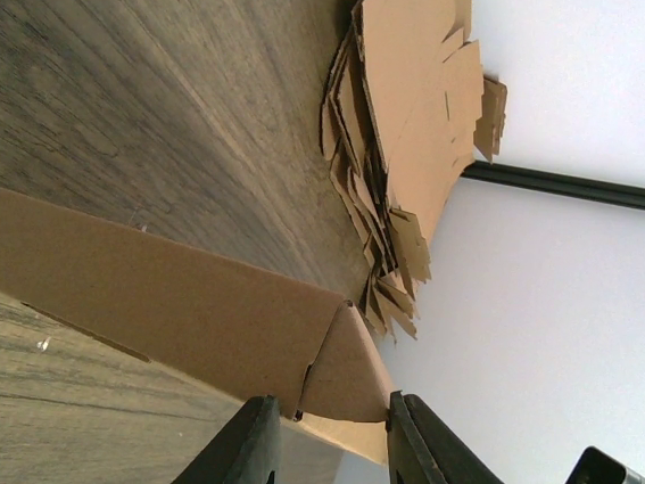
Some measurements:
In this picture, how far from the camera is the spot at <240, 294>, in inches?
4.3 inches

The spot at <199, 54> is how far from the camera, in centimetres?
22.8 centimetres

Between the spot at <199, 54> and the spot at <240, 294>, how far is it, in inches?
6.5 inches

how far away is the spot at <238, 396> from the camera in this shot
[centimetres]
9.7 centimetres

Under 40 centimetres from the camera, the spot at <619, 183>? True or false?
false

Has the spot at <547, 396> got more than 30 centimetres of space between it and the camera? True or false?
true

